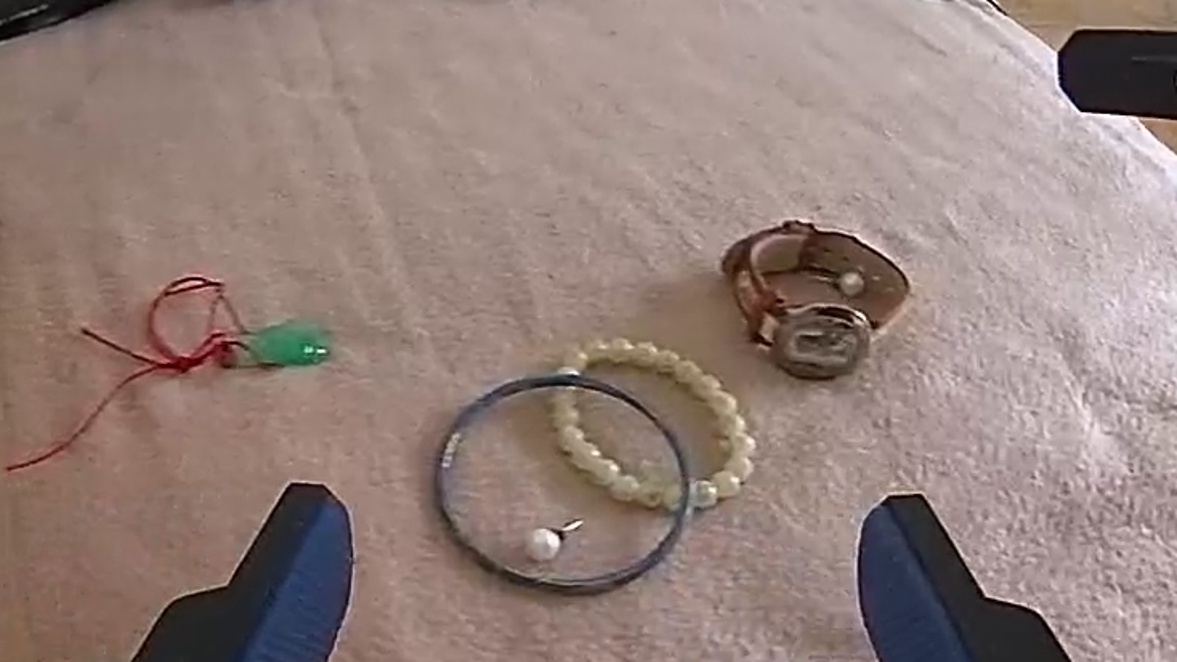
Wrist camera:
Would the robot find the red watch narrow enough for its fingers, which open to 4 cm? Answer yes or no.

no

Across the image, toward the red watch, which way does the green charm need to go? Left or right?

right

